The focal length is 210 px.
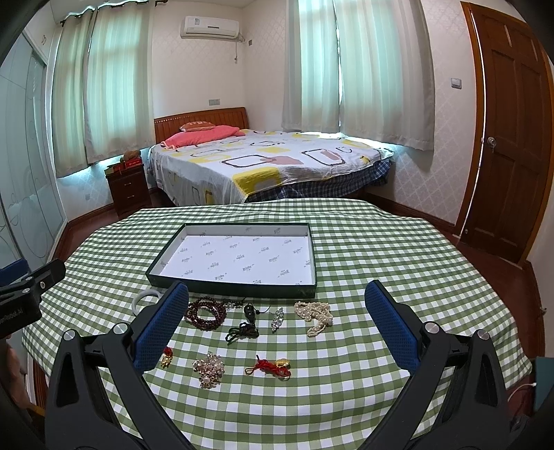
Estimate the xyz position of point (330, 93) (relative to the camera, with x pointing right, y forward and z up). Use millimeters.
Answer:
(501, 1688, 1215)

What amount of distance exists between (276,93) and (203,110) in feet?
3.218

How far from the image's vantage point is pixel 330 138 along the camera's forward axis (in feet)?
5.944

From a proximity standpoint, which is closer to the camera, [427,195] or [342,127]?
[427,195]

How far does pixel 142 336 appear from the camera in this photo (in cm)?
6.2

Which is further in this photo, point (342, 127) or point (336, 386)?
point (342, 127)

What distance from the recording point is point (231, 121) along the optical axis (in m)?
2.735

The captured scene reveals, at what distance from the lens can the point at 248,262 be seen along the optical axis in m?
0.440

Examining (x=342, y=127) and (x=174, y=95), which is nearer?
(x=342, y=127)

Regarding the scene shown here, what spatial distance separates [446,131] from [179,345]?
188.6 centimetres

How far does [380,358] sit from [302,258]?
263mm

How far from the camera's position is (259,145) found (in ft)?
4.923

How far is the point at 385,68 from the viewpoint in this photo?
1.201 metres

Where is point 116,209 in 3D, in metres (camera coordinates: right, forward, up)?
(-1.748, 1.840, 0.152)

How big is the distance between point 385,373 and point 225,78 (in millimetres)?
3318

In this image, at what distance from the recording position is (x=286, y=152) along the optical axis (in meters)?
1.220

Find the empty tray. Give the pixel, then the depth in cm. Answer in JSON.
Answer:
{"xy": [235, 286], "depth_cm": 34.3}

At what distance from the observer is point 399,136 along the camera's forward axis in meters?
1.420
